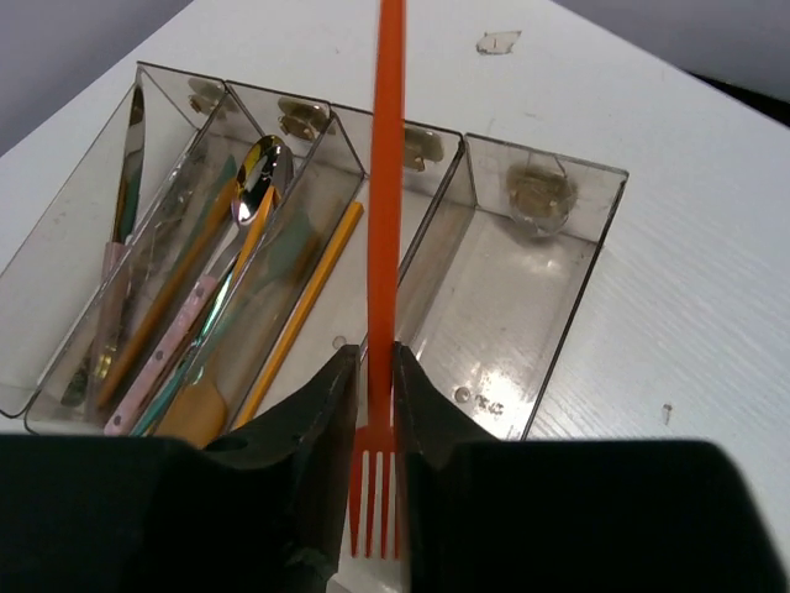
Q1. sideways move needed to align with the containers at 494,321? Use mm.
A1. right: 61

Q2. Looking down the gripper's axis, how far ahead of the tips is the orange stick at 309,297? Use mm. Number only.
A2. 108

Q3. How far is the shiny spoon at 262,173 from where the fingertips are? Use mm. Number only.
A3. 209

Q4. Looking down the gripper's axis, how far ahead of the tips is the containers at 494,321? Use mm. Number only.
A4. 81

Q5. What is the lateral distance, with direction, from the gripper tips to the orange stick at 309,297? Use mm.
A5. left: 47

